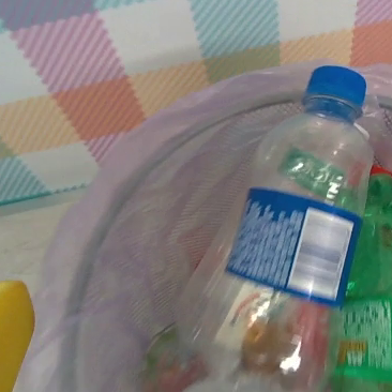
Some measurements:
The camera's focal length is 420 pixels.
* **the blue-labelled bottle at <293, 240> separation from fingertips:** 8.7 cm
